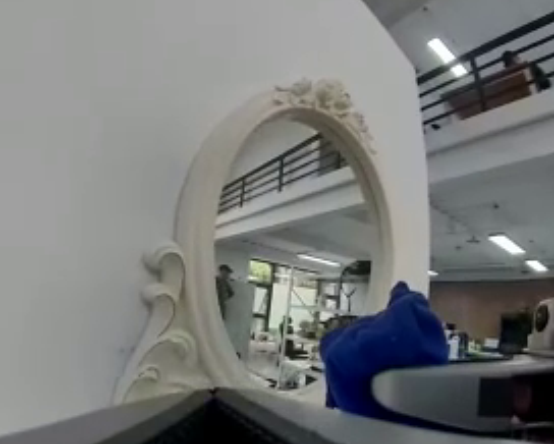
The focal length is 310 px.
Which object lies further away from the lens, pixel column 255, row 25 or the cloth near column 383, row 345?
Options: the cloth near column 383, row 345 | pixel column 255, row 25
pixel column 255, row 25

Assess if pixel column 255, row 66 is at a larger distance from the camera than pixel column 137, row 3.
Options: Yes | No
Yes

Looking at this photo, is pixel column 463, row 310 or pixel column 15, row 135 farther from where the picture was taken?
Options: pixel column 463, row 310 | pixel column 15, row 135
pixel column 463, row 310

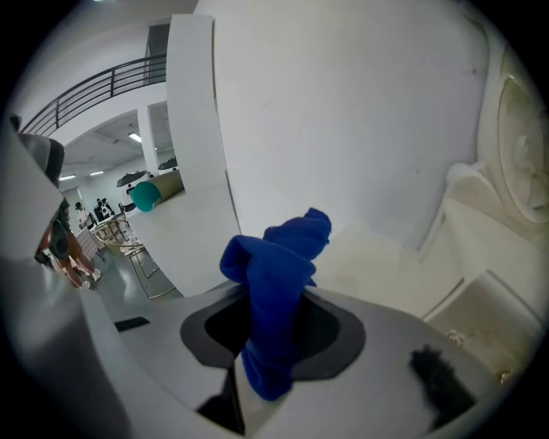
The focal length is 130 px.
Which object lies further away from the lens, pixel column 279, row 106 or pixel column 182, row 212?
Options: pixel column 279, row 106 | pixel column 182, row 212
pixel column 182, row 212

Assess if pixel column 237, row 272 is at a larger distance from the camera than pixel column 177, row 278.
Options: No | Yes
No

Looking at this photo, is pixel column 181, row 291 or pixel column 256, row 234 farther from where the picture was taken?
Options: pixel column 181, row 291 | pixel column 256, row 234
pixel column 181, row 291

